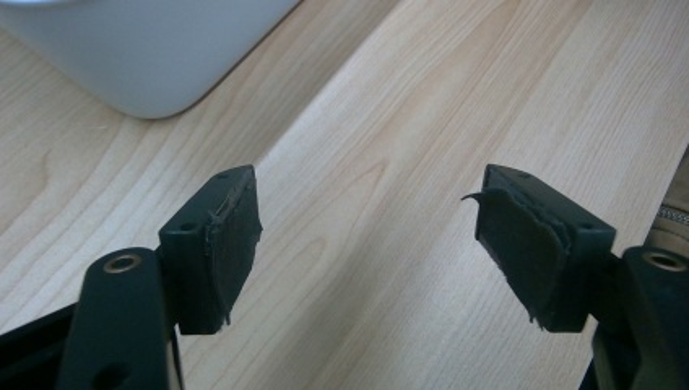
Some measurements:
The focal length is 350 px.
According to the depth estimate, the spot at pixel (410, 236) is 6.5 inches from the camera.
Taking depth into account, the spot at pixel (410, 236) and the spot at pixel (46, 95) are 7.8 inches apart.
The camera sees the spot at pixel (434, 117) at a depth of 7.3 inches.
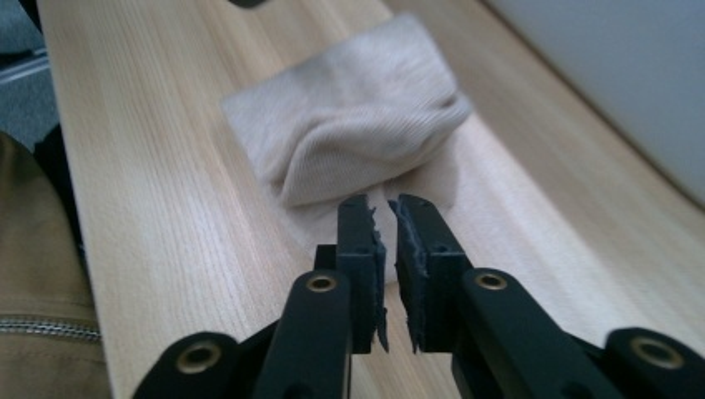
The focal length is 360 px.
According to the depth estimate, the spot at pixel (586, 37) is 5.7 inches from the camera.
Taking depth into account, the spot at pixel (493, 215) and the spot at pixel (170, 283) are 5.1 inches apart.
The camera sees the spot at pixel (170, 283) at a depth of 5.5 inches.
